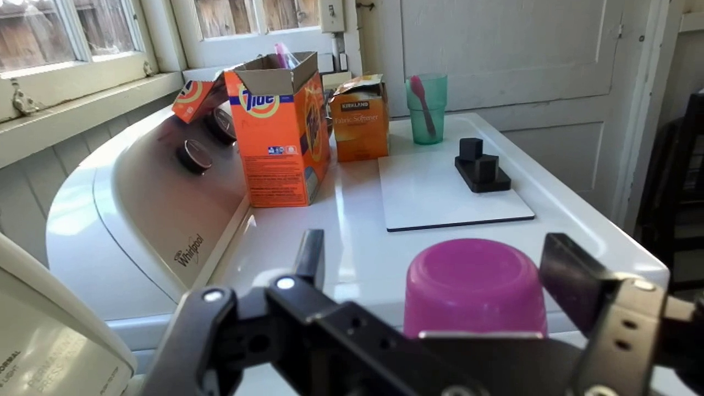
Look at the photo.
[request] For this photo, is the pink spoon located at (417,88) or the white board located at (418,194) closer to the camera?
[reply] white board
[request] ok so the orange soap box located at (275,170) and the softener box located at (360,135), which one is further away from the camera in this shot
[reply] softener box
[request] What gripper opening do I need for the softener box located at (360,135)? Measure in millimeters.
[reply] 112
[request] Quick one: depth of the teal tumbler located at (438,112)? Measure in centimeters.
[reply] 86.1
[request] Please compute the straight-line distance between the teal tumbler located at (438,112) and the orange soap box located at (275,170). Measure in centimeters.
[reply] 40.3
